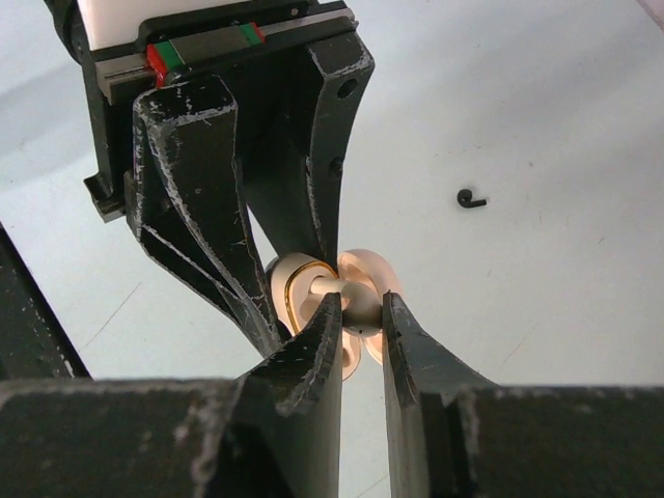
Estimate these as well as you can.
### Is the camera more than 20 centimetres away from the spot at [257, 79]? (Y/N)
N

### Is the camera more than 80 centimetres away from the spot at [515, 101]? (Y/N)
N

### Is the camera more than 30 centimetres away from the spot at [191, 247]? (Y/N)
N

### Is the camera more than 54 centimetres away from the spot at [659, 356]? (Y/N)
N

